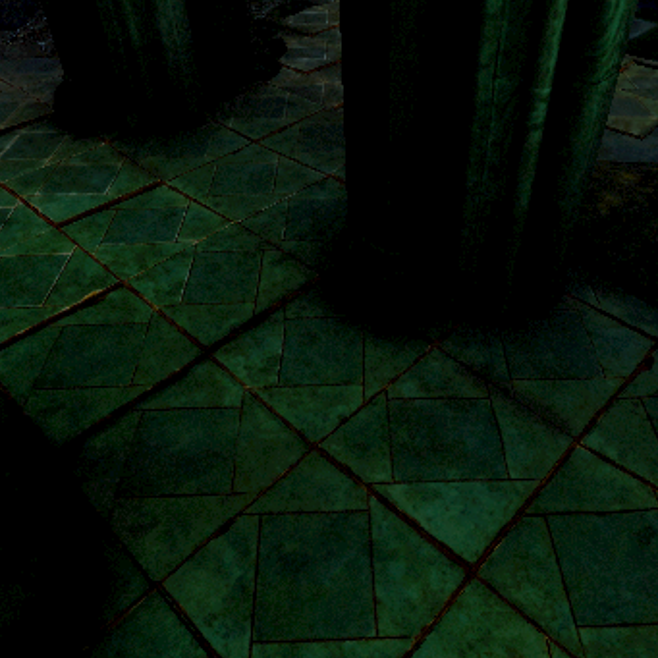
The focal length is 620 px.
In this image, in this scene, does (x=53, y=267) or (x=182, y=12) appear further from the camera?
(x=182, y=12)

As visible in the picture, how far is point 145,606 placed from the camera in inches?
89.7

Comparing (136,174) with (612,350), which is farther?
(136,174)

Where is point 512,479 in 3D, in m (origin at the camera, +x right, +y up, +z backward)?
(0.74, -0.60, -2.51)

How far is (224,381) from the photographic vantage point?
9.86ft

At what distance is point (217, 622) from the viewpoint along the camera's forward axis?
7.27 feet

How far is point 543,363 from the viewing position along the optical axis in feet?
9.75

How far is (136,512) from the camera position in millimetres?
2542

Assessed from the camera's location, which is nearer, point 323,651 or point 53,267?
point 323,651

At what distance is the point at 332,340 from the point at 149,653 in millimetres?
1534

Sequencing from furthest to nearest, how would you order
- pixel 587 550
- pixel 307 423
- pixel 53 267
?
pixel 53 267
pixel 307 423
pixel 587 550

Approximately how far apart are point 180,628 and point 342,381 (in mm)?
1206

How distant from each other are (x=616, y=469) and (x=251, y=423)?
1.57 metres

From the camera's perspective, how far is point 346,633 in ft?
7.08

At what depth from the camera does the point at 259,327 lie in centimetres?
324

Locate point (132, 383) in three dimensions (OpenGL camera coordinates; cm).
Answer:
(-93, -25, -301)

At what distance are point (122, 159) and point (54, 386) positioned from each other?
7.20 feet

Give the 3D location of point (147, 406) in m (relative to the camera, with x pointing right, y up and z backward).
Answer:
(-0.83, -0.34, -2.92)

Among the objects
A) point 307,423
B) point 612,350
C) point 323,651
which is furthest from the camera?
point 612,350

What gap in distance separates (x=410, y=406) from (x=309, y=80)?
4336 millimetres

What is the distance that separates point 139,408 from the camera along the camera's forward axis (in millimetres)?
2917

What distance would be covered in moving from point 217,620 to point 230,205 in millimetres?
2633

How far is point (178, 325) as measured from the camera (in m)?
3.25
